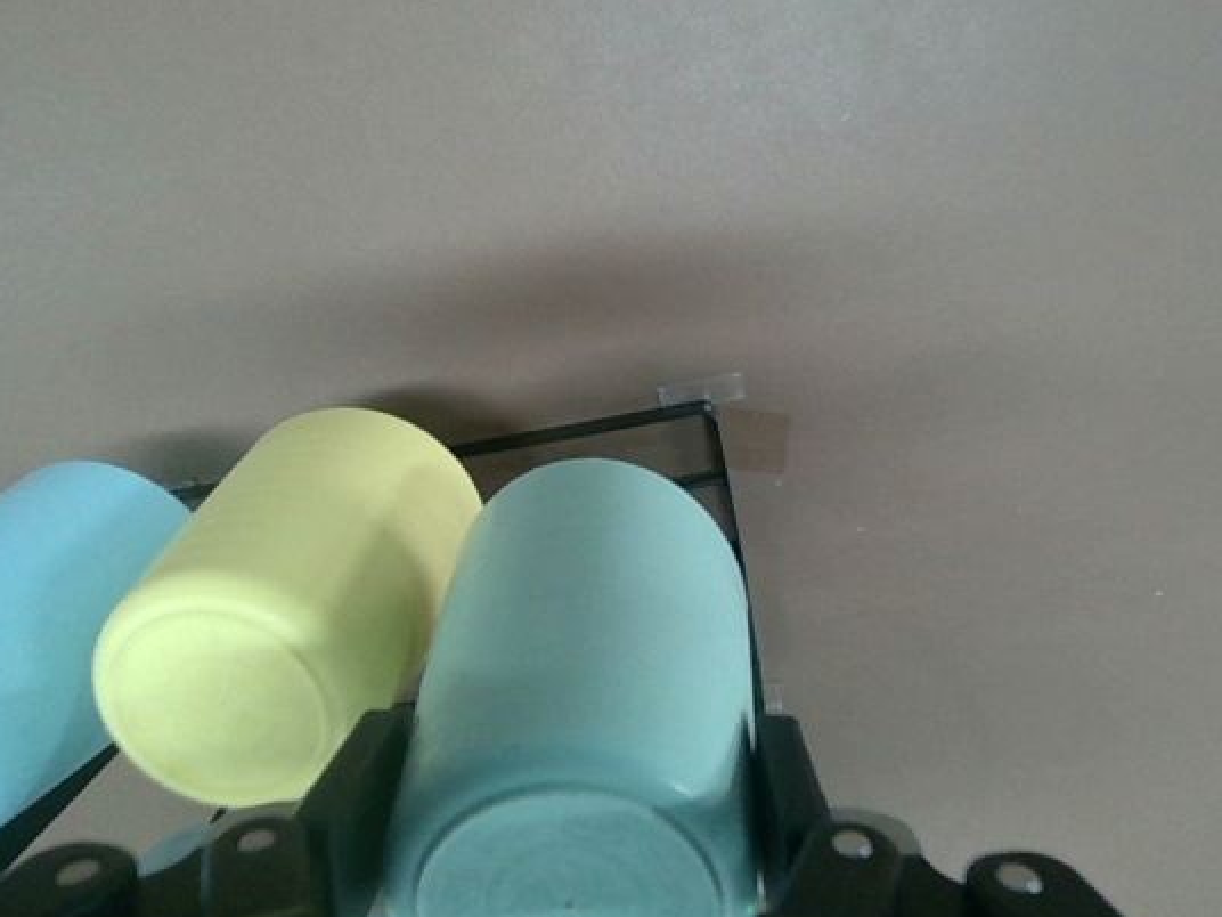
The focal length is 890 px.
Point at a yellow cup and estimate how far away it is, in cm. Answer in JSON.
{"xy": [281, 623], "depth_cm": 17.5}
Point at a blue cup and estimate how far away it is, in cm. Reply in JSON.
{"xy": [571, 829], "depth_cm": 12.5}
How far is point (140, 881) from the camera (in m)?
0.110
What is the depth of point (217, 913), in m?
0.099
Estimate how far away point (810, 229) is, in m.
0.303
